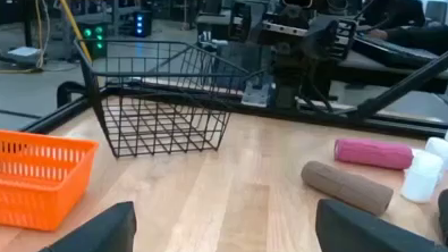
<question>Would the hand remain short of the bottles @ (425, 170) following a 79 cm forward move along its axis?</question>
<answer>no</answer>
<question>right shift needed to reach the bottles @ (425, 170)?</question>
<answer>yes</answer>
